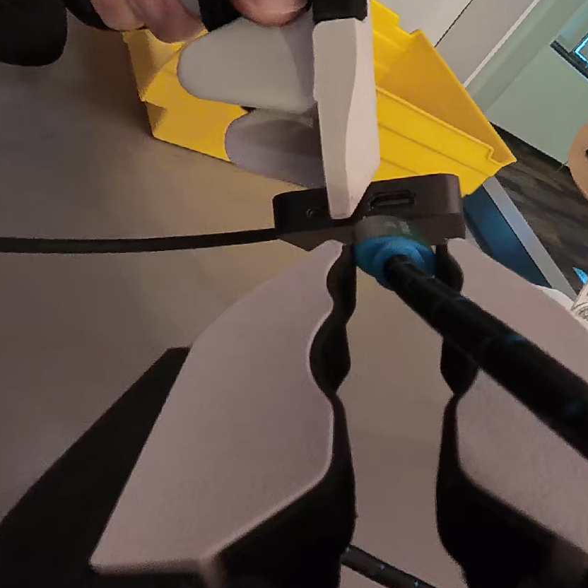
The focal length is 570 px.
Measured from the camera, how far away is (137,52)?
0.369 metres

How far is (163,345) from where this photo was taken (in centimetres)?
28.0

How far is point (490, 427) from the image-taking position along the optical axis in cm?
7.6

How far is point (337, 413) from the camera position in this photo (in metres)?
0.083

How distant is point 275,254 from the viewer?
0.370 meters

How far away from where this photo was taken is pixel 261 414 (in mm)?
85

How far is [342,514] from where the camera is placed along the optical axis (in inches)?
3.05

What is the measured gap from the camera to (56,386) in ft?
0.793

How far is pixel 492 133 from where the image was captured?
0.483m
